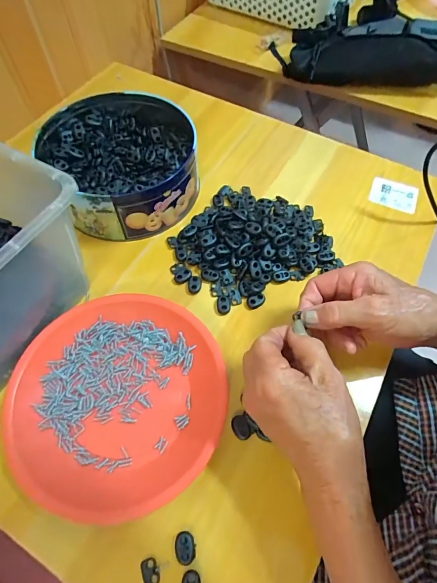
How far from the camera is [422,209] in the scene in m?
0.45

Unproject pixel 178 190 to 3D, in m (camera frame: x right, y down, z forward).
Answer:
(-0.046, -0.118, 0.403)

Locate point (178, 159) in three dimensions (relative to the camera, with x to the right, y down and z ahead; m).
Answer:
(-0.050, -0.165, 0.432)

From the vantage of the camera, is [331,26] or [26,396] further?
[331,26]

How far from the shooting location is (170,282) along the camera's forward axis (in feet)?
1.31

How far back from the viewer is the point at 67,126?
0.45m

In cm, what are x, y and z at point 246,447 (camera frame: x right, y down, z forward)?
(2.6, 14.0, 31.2)

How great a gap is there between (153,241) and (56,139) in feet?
0.61

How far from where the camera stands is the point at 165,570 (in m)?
0.27

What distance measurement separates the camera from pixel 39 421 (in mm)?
316

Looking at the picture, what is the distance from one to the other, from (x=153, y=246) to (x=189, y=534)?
296mm

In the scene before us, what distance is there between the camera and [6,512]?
0.947ft

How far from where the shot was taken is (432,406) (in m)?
0.37

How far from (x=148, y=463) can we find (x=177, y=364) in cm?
9.2

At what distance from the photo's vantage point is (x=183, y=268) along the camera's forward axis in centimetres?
40.4

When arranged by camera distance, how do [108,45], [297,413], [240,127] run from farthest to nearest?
1. [108,45]
2. [240,127]
3. [297,413]

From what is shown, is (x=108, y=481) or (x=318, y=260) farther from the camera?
(x=318, y=260)

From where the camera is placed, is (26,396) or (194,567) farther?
(26,396)

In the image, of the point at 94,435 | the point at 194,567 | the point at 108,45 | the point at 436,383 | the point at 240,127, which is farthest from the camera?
the point at 108,45

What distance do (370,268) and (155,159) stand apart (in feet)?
1.03

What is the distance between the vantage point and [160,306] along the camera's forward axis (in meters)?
0.36

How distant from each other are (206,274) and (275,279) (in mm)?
80

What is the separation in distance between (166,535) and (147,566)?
2.4 centimetres
